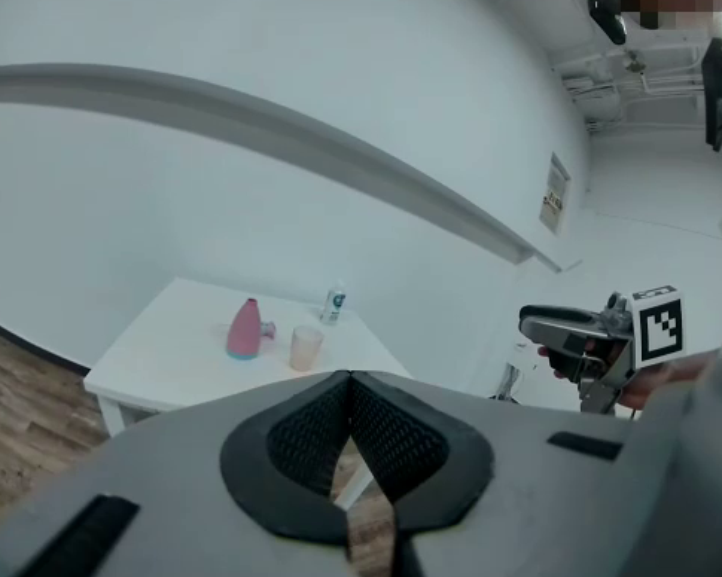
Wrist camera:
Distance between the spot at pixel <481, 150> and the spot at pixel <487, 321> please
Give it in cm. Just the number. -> 131.1
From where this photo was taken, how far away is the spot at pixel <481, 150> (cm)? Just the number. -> 101.8
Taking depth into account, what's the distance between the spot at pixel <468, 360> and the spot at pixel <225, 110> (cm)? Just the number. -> 228.0
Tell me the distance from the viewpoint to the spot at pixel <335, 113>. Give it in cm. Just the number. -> 69.6
